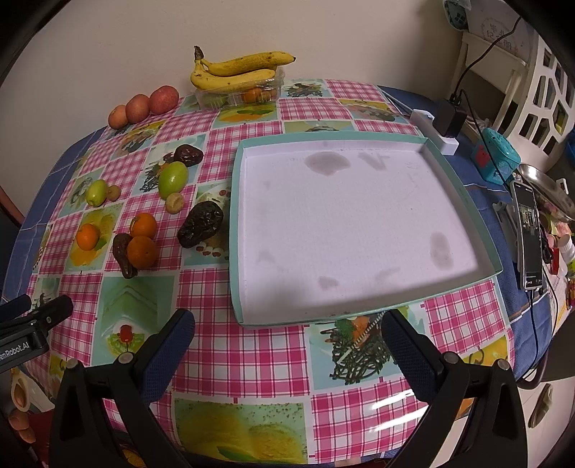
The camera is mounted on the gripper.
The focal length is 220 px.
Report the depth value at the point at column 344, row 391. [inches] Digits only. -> 5.7
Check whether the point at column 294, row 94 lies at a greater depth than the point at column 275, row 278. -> yes
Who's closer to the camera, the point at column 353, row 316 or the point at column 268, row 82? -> point at column 353, row 316
